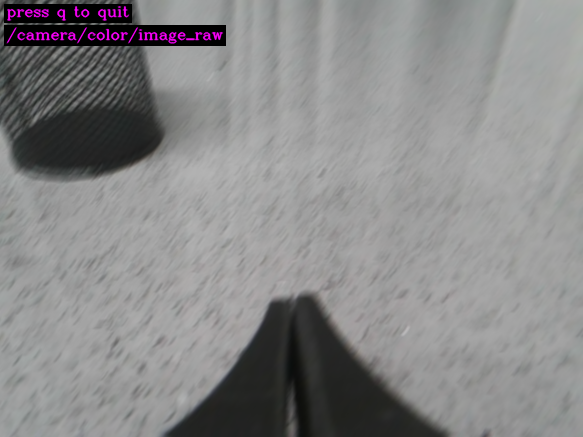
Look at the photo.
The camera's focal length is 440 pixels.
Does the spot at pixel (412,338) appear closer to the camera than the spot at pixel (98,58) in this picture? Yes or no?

yes

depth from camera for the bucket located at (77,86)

approx. 0.23 meters

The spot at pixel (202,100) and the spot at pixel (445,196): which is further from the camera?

the spot at pixel (202,100)

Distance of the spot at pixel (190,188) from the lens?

approx. 0.23 meters

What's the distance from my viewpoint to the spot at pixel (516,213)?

approx. 0.22 meters

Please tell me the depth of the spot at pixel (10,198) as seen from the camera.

approx. 0.22 meters

